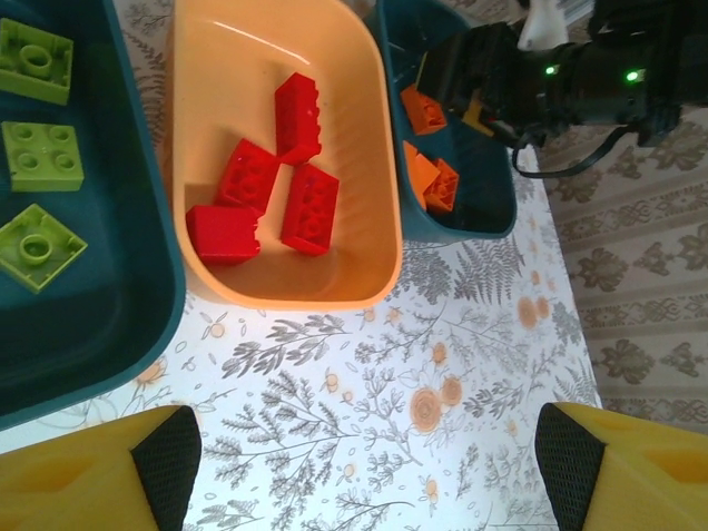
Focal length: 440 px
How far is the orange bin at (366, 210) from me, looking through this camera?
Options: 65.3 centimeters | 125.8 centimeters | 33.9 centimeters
33.9 centimeters
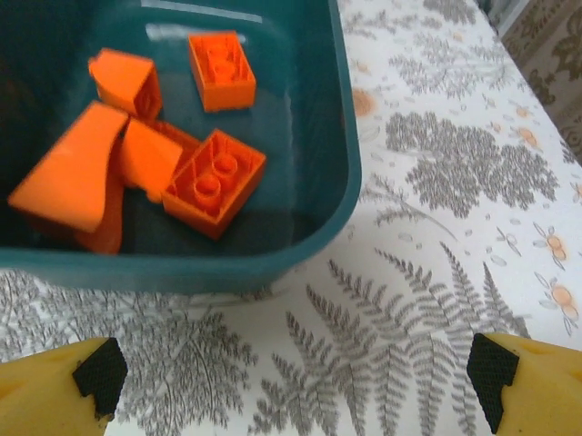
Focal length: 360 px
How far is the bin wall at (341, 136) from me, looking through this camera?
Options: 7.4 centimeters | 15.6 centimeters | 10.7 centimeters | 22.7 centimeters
15.6 centimeters
